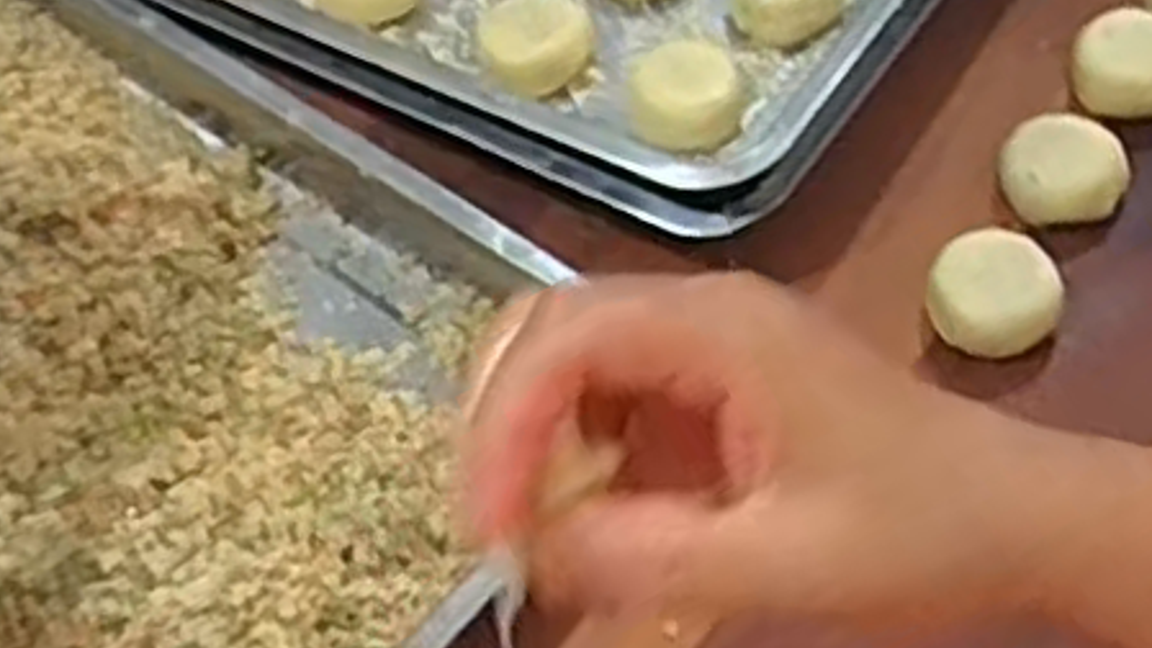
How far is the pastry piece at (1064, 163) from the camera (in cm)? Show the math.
Opposite edges: (996, 170), (1131, 170)
Physical size ≈ 6.0 cm
Size in the image = 1131 - 996 = 135 px
Focal length ≈ 1440 px
Depth = focal length × physical size / size in the image = 1440 × 6.0 / 135 = 64.0 cm
